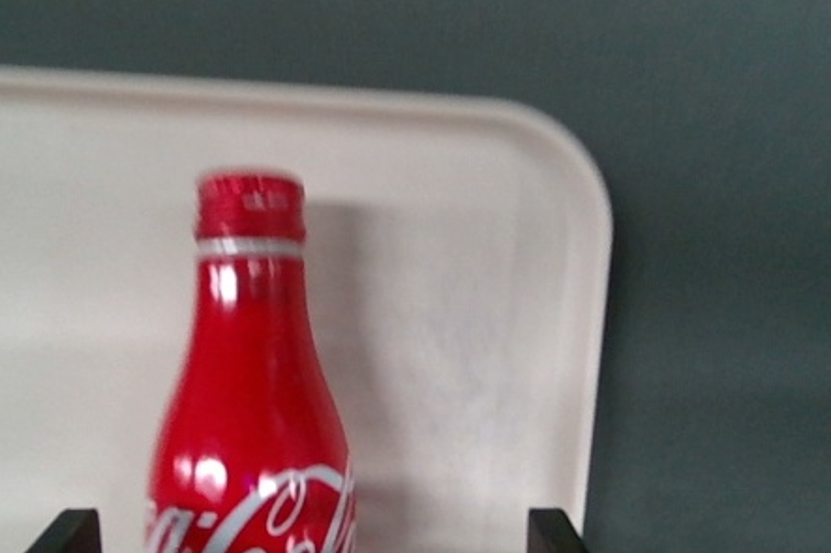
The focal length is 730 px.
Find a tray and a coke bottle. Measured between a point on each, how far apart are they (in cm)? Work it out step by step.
Tray: pixel (477, 293), depth ≈ 21.0 cm
Coke bottle: pixel (252, 482), depth ≈ 16.4 cm
Gap across the image ≈ 7.2 cm
Depth gap = 21.0 - 16.4 = 4.6 cm
Distance = sqrt(gap across the image^2 + depth gap^2) = sqrt(7.2^2 + 4.6^2) = 8.5 cm
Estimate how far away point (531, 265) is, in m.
0.21
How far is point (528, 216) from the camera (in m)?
0.21
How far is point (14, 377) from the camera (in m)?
0.23
